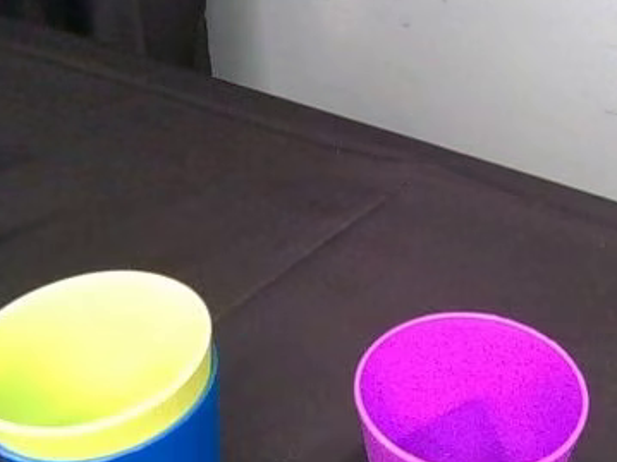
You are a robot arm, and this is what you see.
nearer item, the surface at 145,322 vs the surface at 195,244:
surface at 145,322
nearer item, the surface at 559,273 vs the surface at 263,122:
surface at 559,273
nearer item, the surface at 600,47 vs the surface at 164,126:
surface at 164,126
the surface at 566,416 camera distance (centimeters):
17.9
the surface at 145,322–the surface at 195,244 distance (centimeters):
18.3
